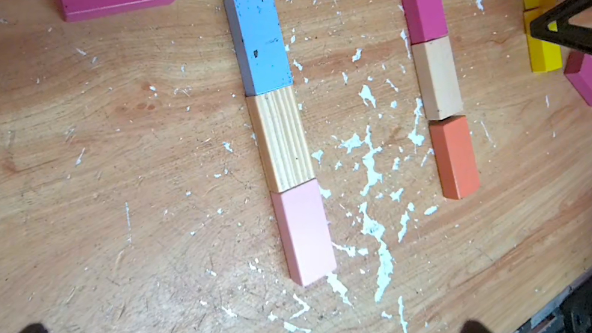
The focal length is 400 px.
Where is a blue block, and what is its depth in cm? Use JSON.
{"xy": [256, 34], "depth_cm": 25.1}
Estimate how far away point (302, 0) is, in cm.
28.3
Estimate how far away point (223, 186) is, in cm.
25.2
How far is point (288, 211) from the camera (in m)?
0.257
